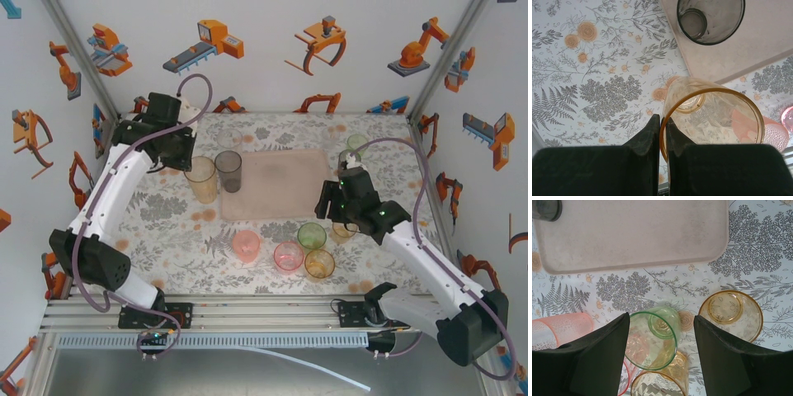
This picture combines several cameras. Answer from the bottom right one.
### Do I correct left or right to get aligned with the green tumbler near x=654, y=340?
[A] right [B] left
[B]

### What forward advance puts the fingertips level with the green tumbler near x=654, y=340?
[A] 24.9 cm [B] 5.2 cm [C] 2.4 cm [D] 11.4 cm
[B]

